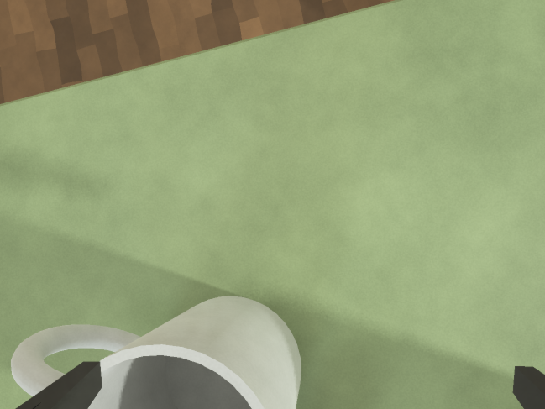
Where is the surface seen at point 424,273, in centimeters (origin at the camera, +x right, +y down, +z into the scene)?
(7.2, 3.3, 22.1)

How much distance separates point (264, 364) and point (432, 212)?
0.115 m

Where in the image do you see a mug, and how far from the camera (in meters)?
[180,384], 0.227 meters

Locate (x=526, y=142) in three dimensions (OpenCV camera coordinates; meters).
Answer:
(0.120, -0.029, 0.219)

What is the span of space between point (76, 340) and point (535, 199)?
0.213m

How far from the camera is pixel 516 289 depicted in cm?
21.6

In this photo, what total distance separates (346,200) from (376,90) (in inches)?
2.20

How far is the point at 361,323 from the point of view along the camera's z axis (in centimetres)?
22.3

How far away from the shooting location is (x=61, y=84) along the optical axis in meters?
1.101

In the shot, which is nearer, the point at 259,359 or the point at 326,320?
the point at 259,359

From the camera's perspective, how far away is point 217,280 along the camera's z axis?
0.762 feet

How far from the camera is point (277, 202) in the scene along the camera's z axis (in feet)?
0.758

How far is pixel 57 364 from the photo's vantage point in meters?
0.239

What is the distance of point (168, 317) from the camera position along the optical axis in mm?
234

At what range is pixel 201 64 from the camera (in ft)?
0.785

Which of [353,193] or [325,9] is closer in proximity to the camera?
[353,193]

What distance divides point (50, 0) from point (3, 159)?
1052 mm

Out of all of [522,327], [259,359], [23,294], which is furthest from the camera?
[23,294]
